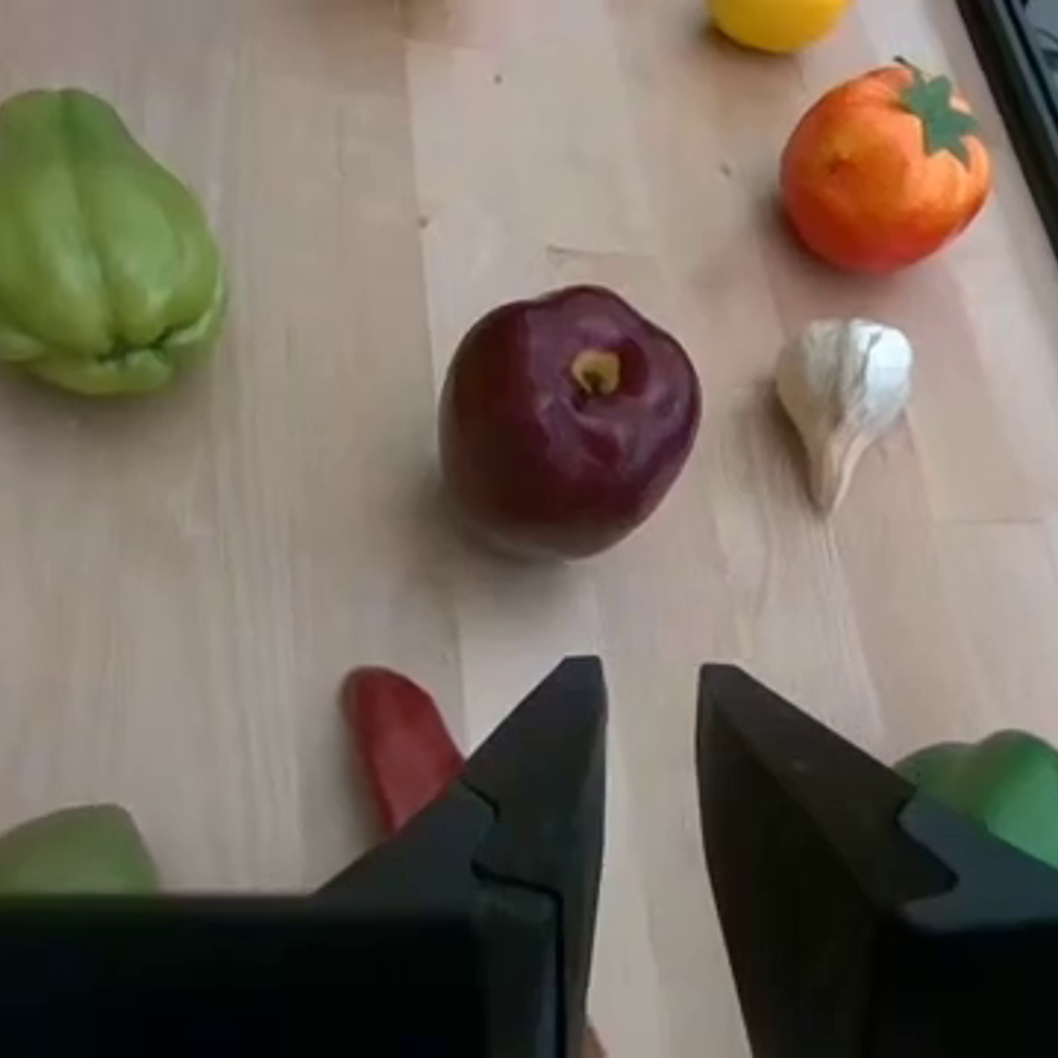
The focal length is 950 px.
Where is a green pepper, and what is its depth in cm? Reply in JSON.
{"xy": [1006, 777], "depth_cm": 25.3}
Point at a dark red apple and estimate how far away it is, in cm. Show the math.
Position in the image: (574, 392)
Edges: (482, 528), (639, 315)
Apparent size = √((639 - 482)² + (528 - 315)²) = 265 px
Real size ≈ 7.1 cm
Distance = focal length · real size / apparent size = 950 · 7.1 / 265 = 25.5 cm
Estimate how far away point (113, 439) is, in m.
0.281
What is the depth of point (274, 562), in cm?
28.0
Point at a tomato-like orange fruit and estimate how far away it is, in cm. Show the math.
Position in the image: (889, 157)
Edges: (788, 218), (975, 125)
Apparent size = √((975 - 788)² + (218 - 125)²) = 209 px
Real size ≈ 7.8 cm
Distance = focal length · real size / apparent size = 950 · 7.8 / 209 = 35.5 cm
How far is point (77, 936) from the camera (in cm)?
3.5
